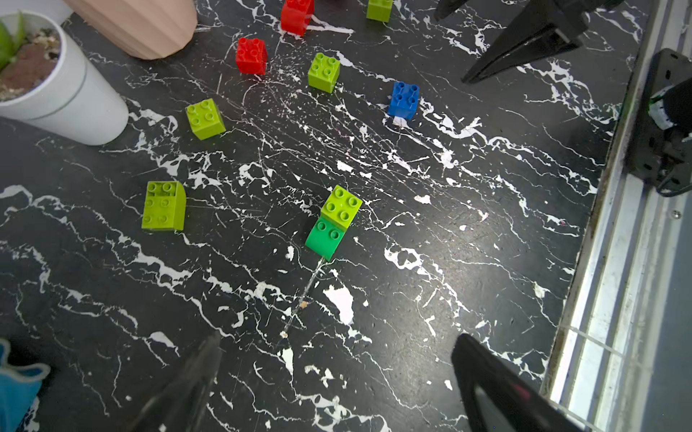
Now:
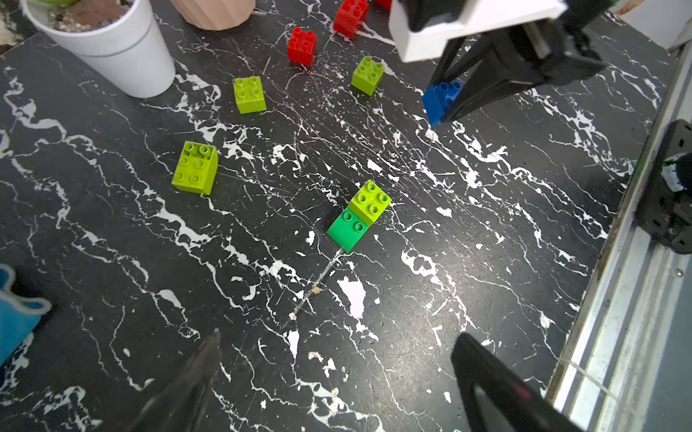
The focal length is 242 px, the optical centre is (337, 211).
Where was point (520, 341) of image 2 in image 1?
[516, 316]
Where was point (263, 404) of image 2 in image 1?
[267, 424]
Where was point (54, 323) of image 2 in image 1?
[56, 384]
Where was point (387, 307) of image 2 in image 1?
[377, 308]
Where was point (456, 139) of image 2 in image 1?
[426, 120]
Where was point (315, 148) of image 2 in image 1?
[281, 160]
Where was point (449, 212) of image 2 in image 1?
[427, 198]
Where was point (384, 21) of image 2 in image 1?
[334, 8]
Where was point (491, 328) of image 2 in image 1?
[485, 309]
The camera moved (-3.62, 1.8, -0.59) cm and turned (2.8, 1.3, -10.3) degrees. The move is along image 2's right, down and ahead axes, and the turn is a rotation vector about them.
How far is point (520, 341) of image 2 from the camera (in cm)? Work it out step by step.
Same point in image 1: (516, 316)
Lens distortion: small, but non-square pixels can throw off triangulation
Estimated depth ≈ 26.5 cm
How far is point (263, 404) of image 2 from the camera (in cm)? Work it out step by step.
Same point in image 1: (267, 424)
Lens distortion: small, but non-square pixels can throw off triangulation
Estimated depth ≈ 22.4 cm
